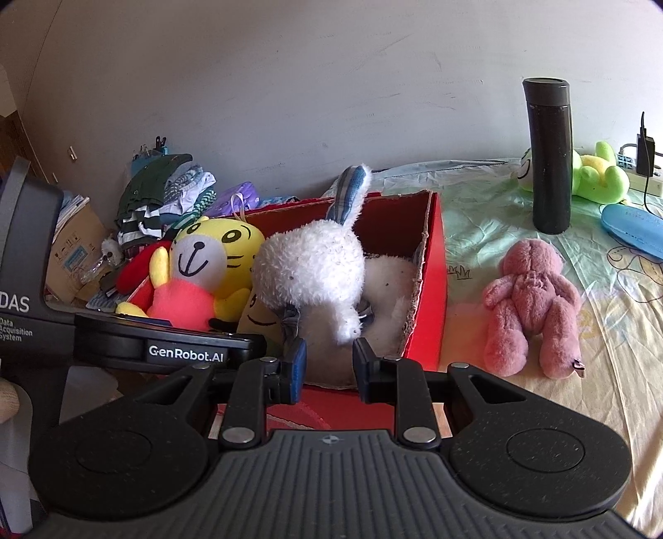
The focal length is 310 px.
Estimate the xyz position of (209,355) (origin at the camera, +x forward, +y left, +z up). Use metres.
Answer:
(0.137, 0.059, -0.042)

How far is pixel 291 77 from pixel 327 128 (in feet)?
0.499

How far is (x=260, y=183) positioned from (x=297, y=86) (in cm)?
31.6

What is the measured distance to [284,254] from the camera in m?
0.179

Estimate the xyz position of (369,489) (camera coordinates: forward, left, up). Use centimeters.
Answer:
(4.1, -0.6, -3.6)

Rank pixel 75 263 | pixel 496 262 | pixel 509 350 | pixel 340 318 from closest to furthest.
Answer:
pixel 340 318
pixel 509 350
pixel 496 262
pixel 75 263

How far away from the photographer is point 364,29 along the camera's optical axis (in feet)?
1.568

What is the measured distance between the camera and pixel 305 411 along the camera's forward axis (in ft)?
0.571

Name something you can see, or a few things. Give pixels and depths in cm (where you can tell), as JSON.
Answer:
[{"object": "yellow tiger plush", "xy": [206, 265], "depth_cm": 28.4}, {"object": "power strip", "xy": [635, 181]}, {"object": "red cardboard box", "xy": [435, 290]}, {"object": "green frog plush", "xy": [597, 174]}, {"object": "pink bear plush", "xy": [530, 307], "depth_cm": 23.7}, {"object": "tall black flask", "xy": [551, 153], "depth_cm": 28.6}]

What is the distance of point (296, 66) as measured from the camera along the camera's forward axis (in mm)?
584

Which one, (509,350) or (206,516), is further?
(509,350)

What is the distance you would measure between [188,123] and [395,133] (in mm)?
614

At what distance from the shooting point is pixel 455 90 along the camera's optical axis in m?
0.500

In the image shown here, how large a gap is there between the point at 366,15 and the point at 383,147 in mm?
302

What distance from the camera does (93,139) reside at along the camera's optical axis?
1.011 m

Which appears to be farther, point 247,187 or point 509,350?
point 247,187

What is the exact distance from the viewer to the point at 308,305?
181 millimetres

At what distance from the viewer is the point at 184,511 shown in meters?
0.033
